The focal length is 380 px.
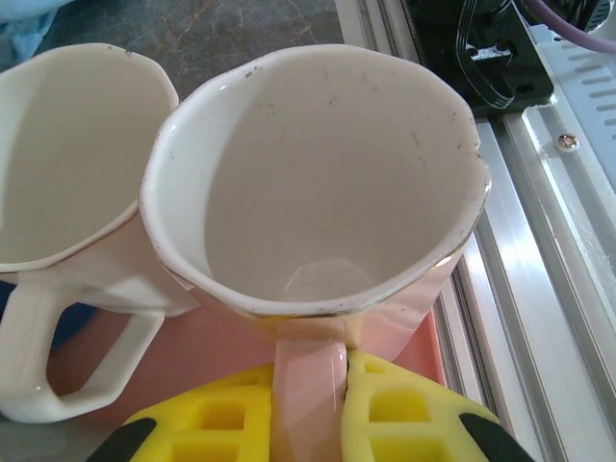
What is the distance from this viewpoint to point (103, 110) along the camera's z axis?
0.135 m

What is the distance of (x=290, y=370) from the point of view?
7.3 cm

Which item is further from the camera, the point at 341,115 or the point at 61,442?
the point at 61,442

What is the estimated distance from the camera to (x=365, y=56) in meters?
0.102

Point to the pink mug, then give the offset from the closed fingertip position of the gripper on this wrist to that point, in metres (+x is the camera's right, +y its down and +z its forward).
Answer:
(318, 173), offset (0.004, -0.055, 0.036)

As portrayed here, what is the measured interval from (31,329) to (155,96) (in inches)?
3.09

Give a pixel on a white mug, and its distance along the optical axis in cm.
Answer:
[67, 154], 13.7 cm

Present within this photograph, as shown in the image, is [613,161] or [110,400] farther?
[613,161]

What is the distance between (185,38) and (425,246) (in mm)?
284

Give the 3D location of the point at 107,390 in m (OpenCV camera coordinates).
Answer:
(-0.069, 0.055, 0.131)

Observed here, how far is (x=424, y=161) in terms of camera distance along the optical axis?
4.06 inches

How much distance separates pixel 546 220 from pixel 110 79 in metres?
0.218

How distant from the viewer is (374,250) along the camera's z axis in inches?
5.35

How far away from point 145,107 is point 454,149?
0.100 meters

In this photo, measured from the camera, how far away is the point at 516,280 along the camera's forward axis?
193mm

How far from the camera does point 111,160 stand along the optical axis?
13.6cm

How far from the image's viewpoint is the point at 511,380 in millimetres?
173

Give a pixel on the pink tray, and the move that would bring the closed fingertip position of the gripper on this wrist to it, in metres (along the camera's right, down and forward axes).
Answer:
(217, 342), offset (-0.046, 0.022, 0.101)

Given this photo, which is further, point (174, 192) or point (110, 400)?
point (110, 400)

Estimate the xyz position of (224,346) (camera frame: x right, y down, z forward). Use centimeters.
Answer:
(-4.0, 5.8, 19.4)
